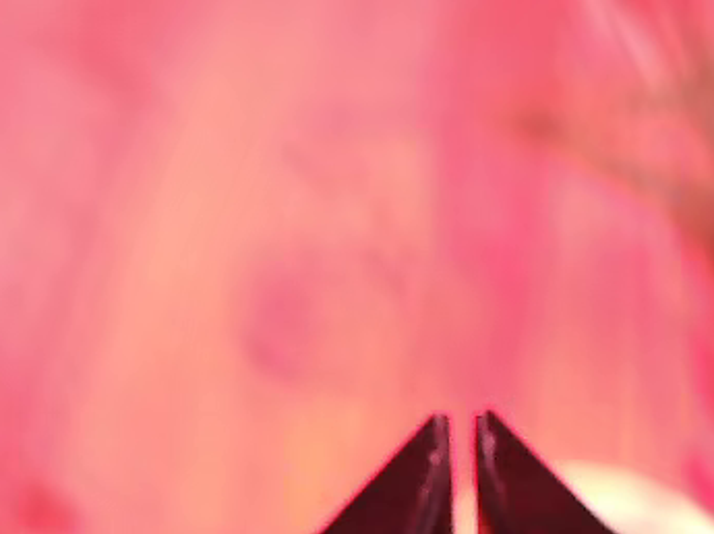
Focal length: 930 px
Taking depth into account, the spot at pixel (44,152) and the spot at pixel (506,404) are 18.6 centimetres apart.
Taking depth into account, the spot at pixel (667,268) and the spot at pixel (317,352) are 11.7 centimetres apart.
The camera sees the spot at pixel (506,404) at a depth of 28.7 centimetres.
The camera's distance to the spot at pixel (346,319) comes out to 30.4 centimetres.
Measured from the camera, the spot at pixel (317,352) is 30.0 centimetres away.
The actual distance between the spot at pixel (344,524) and the spot at pixel (712,141) is close to 26.4 centimetres.
Measured from the camera, the spot at pixel (712,141) is 31.8 centimetres away.
Comparing how far the spot at pixel (344,524) and the spot at pixel (44,152) are from the camera, the farther is the spot at pixel (44,152).
